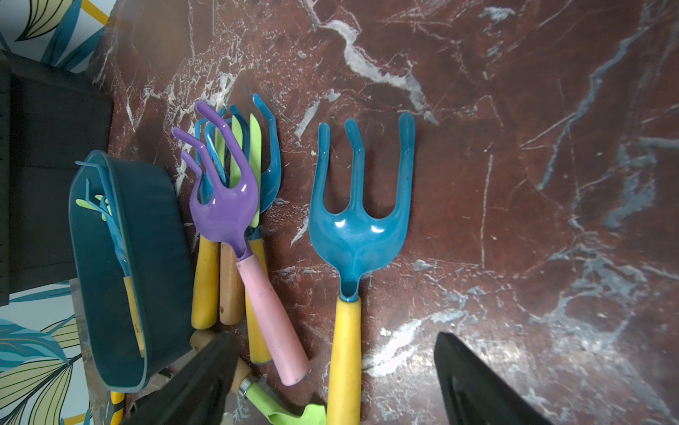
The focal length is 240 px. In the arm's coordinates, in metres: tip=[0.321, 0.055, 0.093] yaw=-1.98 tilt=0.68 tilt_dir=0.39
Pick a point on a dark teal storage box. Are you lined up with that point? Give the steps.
Dark teal storage box: pixel (147, 258)
Where the gripper would land if lowered straight down: (395, 285)
Error right in the image ≈ -0.240 m
Error up in the image ≈ 0.002 m
Image right, in the arm's axes = (cos(yaw), sin(yaw)) = (cos(-1.98), sin(-1.98)) = (-0.398, -0.917)
Image up, in the arm's axes = (-sin(yaw), cos(yaw)) = (0.917, -0.398)
Move = error right × image right + error up × image up = -0.240 × (-0.398, -0.917) + 0.002 × (0.917, -0.398) = (0.097, 0.219) m
Goal = tip + move = (0.321, 0.055) + (0.097, 0.219) = (0.418, 0.274) m
Distance to move = √(0.097² + 0.219²) = 0.240 m
Lined up (within 0.02 m)? 0.240 ≥ 0.02, so no
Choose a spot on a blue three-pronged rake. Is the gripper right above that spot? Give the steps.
Blue three-pronged rake: pixel (358, 227)
Where the gripper would land if lowered straight down: (395, 285)
Error right in the image ≈ -0.021 m
Error up in the image ≈ 0.038 m
Image right, in the arm's axes = (cos(yaw), sin(yaw)) = (cos(-1.98), sin(-1.98)) = (-0.398, -0.917)
Image up, in the arm's axes = (-sin(yaw), cos(yaw)) = (0.917, -0.398)
Move = error right × image right + error up × image up = -0.021 × (-0.398, -0.917) + 0.038 × (0.917, -0.398) = (0.043, 0.004) m
Goal = tip + move = (0.321, 0.055) + (0.043, 0.004) = (0.364, 0.059) m
Distance to move = √(0.043² + 0.004²) = 0.043 m
Lined up (within 0.02 m)? 0.043 ≥ 0.02, so no
